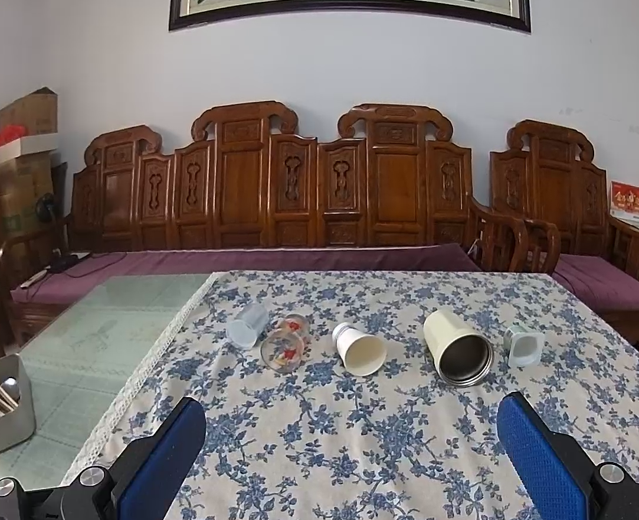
Query: How much extra distance from the camera does the spot at pixel (413, 55) have compared with the spot at pixel (560, 496)? I need it in inches. Roughly is fine.
Result: 56
Query: Tell me which of the spot at pixel (399, 74) and the spot at pixel (426, 345) is more distant from the lens.
Result: spot at pixel (399, 74)
Query: need distance the spot at pixel (413, 55) to the spot at pixel (399, 74)
I need it in inches. Roughly is fine.
Result: 5
Query: I'd like the distance from the camera to the spot at pixel (595, 459). I need it in inches. Roughly is fine.
Result: 12
Query: How far away does the spot at pixel (47, 295) sit from the point where this was shot? I need it in inches. Roughly is fine.
Result: 46
Query: Estimate the distance from the camera to the spot at pixel (354, 349). I need it in inches. Roughly is fine.
Result: 21
Query: Distance, the spot at pixel (560, 496) to the spot at pixel (354, 349)? I need it in inches. Roughly is fine.
Result: 19
